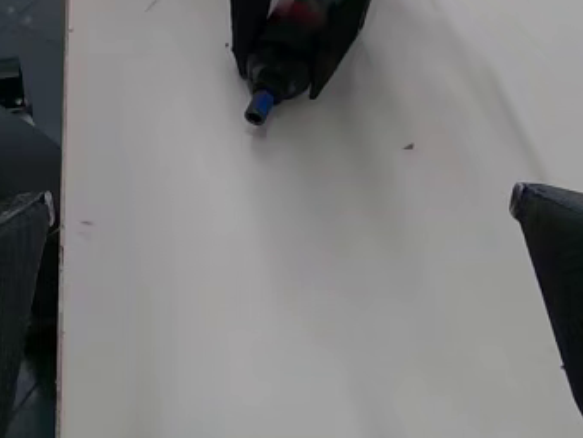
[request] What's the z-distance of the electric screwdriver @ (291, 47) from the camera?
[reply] roughly 11.9 inches
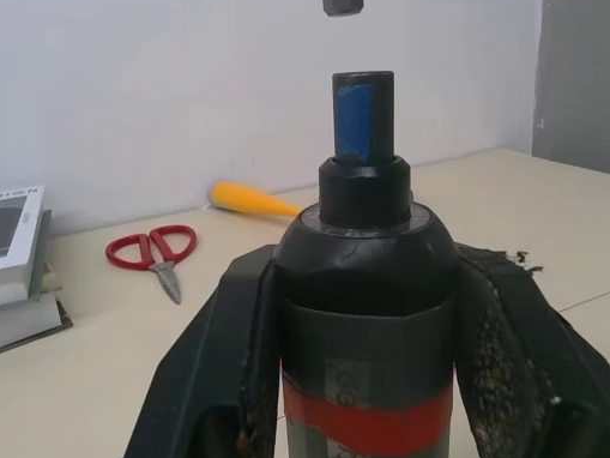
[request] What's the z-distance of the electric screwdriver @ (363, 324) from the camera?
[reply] roughly 3.1 inches
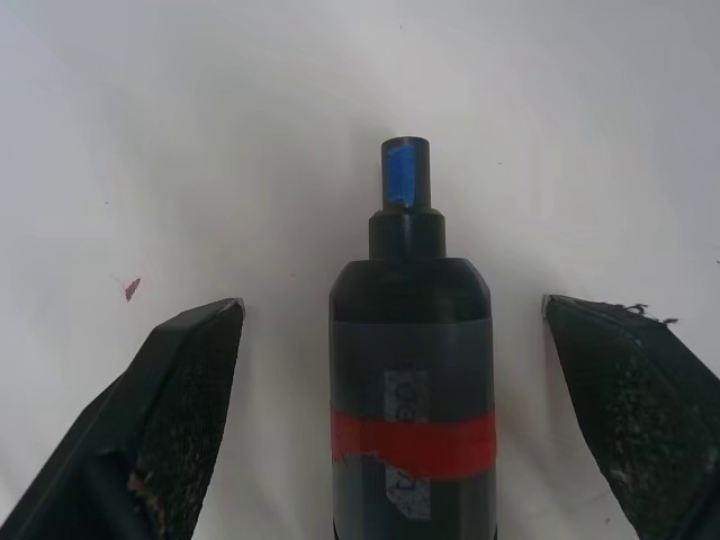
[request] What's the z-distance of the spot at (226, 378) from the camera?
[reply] roughly 3.6 inches
